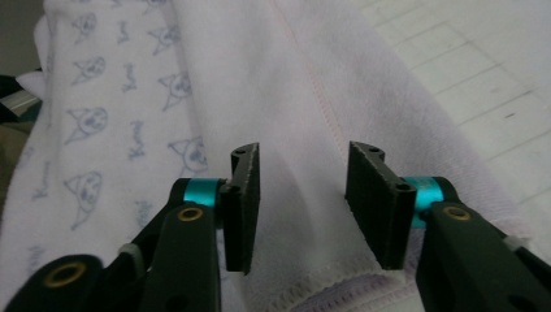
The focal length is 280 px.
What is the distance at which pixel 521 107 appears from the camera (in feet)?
0.401

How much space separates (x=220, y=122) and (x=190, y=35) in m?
0.078

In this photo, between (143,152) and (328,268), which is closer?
(328,268)

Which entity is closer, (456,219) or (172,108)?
(456,219)

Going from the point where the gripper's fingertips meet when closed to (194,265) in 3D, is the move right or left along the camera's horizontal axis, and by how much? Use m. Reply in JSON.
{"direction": "left", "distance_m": 0.024}

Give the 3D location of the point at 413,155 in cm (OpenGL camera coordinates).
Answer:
(5.1, 0.0, -10.4)

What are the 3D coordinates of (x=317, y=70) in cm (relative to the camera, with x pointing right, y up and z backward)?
(2.4, 4.7, -15.6)

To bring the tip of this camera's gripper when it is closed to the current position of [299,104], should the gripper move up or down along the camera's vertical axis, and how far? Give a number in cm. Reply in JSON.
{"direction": "up", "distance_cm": 3.1}

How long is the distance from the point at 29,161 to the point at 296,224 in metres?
0.175

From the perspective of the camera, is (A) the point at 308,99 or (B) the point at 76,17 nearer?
(A) the point at 308,99

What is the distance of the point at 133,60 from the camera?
19.6 centimetres

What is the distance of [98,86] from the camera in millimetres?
191

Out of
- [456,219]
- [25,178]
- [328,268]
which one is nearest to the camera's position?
[456,219]

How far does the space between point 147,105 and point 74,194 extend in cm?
6.3

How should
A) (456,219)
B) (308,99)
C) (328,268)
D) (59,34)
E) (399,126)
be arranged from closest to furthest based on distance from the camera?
1. (456,219)
2. (328,268)
3. (399,126)
4. (308,99)
5. (59,34)

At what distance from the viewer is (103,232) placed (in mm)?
136

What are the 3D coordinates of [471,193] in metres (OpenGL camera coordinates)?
(0.063, -0.012, -0.090)

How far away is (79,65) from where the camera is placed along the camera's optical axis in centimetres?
20.7

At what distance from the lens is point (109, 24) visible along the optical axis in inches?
8.93

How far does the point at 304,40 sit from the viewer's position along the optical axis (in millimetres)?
170

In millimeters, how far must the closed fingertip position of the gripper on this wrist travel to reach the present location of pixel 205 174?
43

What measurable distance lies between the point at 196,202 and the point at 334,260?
0.149ft

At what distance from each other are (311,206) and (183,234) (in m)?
0.050

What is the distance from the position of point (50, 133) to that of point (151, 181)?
9.3 centimetres

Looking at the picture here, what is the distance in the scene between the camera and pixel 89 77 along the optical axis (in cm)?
19.8

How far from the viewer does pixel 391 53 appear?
146mm

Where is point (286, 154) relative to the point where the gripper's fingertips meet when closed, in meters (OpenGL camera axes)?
(-0.004, 0.007, -0.006)
